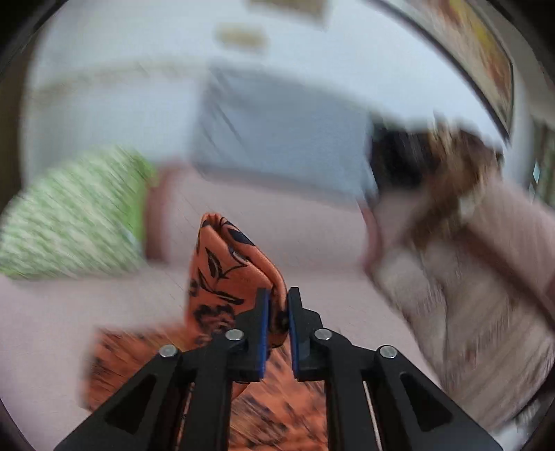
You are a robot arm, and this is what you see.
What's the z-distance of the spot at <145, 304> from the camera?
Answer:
38 cm
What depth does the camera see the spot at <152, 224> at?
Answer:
53 cm
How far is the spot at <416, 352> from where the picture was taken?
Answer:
41 cm
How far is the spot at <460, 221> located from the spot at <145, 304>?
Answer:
85 cm
